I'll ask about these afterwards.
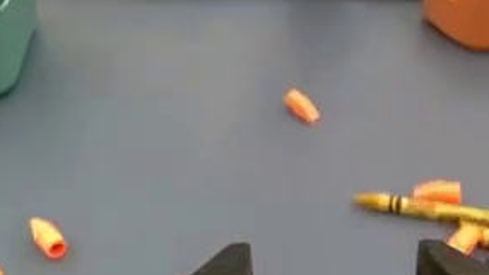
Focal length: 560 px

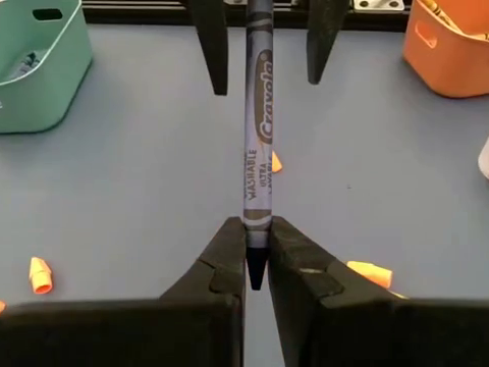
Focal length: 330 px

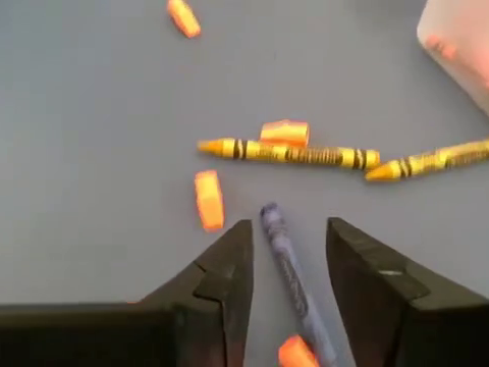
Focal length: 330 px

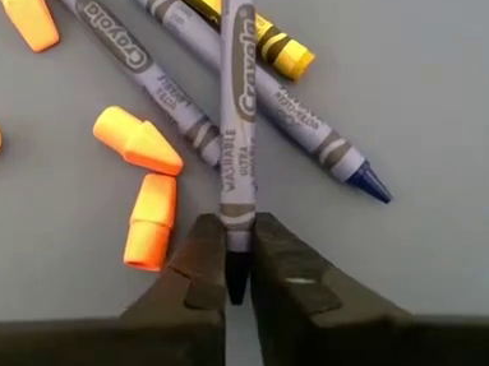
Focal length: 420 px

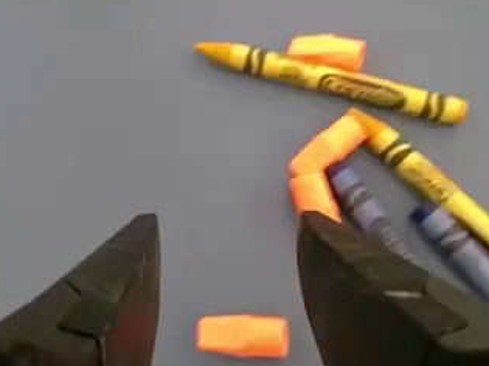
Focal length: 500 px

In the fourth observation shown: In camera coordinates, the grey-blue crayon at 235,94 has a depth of 87 millimeters.
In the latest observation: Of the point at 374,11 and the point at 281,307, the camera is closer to the point at 281,307.
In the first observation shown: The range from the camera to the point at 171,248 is 273 millimeters.
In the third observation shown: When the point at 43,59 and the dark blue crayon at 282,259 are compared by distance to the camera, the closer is the dark blue crayon at 282,259.
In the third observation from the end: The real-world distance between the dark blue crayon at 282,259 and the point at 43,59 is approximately 181 millimeters.
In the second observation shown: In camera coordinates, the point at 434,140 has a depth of 269 millimeters.
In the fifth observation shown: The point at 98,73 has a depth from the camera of 174 millimeters.
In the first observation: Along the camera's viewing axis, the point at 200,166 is 325 millimeters out.
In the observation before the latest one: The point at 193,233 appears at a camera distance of 92 millimeters.
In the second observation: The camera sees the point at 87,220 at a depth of 232 millimeters.
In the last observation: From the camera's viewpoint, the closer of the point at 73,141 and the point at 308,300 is the point at 308,300.
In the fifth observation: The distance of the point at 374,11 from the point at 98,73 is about 105 millimeters.
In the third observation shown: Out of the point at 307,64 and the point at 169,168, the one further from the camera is the point at 307,64.
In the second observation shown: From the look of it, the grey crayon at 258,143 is 99 millimeters from the camera.
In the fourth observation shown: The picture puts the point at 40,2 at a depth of 98 millimeters.
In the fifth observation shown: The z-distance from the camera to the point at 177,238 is 157 millimeters.
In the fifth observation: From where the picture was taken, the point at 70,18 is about 181 millimeters away.
